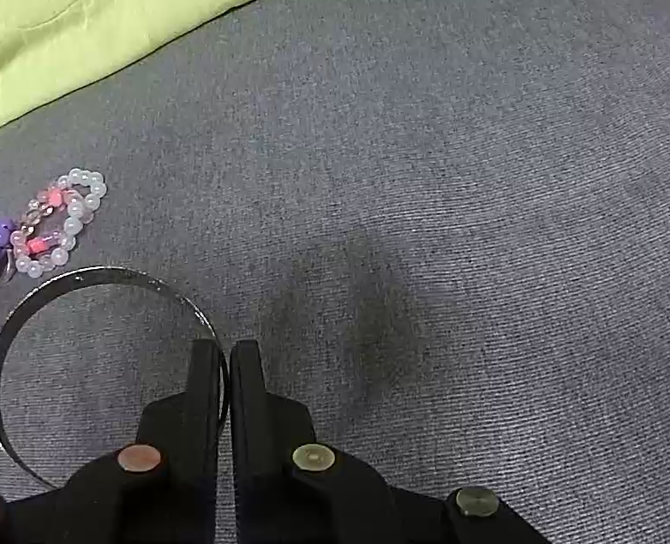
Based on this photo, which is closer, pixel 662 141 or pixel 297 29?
pixel 662 141

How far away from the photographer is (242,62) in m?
0.249

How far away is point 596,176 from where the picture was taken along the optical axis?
16.0cm

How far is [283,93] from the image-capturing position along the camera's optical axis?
0.224 metres

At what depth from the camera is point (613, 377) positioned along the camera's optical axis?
128 millimetres

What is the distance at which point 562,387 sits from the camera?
13.1cm

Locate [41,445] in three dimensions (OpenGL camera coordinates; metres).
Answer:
(-0.099, -0.064, -0.157)

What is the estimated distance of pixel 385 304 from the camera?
0.158m

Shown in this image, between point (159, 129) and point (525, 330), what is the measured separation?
0.617 feet

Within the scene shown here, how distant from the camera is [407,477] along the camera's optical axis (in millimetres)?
129

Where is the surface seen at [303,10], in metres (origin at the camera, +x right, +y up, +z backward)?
(-0.012, 0.140, -0.261)

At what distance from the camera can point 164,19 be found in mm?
281

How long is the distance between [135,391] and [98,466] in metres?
0.093

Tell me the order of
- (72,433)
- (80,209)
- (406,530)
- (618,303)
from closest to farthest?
(406,530) < (618,303) < (72,433) < (80,209)

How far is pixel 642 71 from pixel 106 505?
0.223 metres

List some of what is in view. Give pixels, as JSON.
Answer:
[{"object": "stiff bangle", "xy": [80, 277]}]

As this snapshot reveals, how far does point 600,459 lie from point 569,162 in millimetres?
97

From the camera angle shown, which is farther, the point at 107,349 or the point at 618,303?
the point at 107,349
